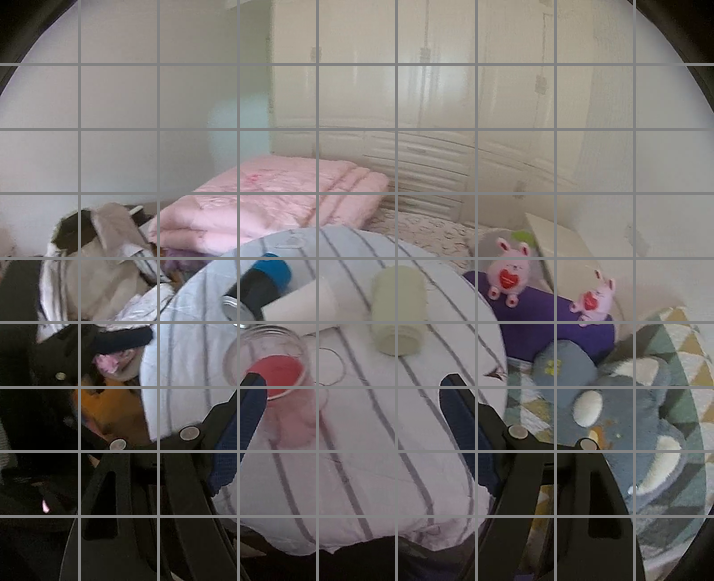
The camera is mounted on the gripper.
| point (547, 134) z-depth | 119 cm |
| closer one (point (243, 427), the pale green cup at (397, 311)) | point (243, 427) |
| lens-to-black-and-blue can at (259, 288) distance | 36 cm |
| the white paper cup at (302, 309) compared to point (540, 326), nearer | the white paper cup at (302, 309) |
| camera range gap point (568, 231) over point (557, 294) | 44 cm |
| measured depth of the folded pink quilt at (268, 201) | 107 cm |
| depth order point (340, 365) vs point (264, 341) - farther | point (340, 365) |
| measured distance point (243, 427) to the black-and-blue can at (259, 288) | 30 cm |
